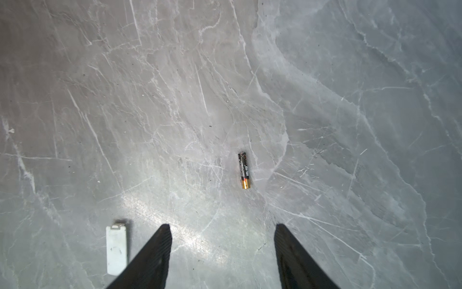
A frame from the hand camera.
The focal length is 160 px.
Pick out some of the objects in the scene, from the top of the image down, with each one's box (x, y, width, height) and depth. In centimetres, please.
- black and gold battery: [238, 152, 12, 37]; 20.7 cm
- white plastic battery cover: [106, 223, 22, 53]; 20.5 cm

